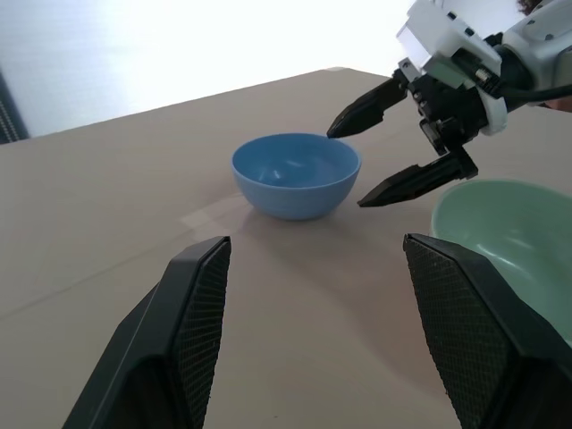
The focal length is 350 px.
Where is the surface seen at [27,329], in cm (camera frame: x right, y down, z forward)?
(-18.9, 8.3, 25.4)

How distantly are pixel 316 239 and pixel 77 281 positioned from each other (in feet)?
0.681

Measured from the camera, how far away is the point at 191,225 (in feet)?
1.146

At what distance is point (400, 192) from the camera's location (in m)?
0.272

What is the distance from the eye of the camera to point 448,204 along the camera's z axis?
11.16 inches

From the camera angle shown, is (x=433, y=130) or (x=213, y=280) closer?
(x=213, y=280)

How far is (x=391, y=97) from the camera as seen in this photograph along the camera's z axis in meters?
0.300

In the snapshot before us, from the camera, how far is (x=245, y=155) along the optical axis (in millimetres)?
385

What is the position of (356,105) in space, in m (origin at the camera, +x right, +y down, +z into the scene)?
(0.063, -0.099, 0.315)

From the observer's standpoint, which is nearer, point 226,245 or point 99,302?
point 226,245

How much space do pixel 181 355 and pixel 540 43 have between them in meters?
0.303

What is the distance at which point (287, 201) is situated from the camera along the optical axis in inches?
12.66

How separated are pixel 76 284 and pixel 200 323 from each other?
0.885 ft

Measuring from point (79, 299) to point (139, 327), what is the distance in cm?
25.7

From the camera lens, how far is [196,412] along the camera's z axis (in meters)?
0.068

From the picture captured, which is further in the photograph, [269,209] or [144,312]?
[269,209]

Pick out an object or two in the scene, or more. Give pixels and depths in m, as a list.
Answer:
- blue bowl (297, 174): 0.403 m

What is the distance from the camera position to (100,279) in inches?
11.57
